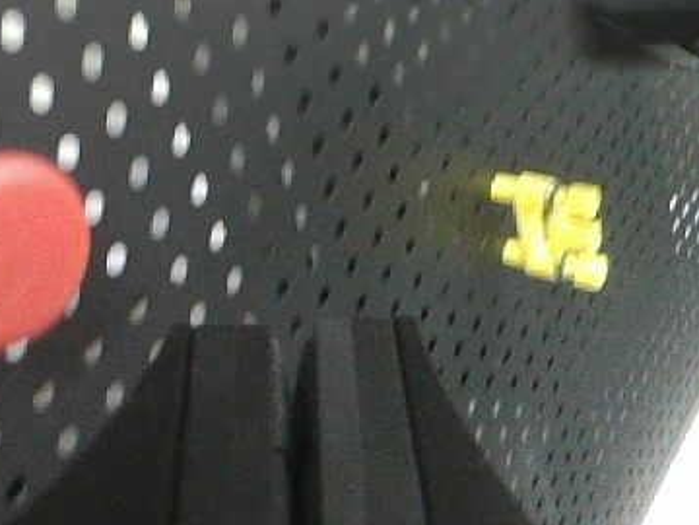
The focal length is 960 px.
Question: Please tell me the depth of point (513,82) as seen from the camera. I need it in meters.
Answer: Depth: 0.396 meters.

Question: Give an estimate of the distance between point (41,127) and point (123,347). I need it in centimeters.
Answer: About 6.4 centimeters apart.

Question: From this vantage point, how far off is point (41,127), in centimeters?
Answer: 21.7 centimeters or so.

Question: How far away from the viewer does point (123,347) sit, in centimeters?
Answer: Roughly 25.1 centimeters.

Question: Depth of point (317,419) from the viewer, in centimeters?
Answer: It's roughly 9.2 centimeters from the lens.

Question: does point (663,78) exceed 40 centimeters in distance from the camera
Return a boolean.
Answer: true

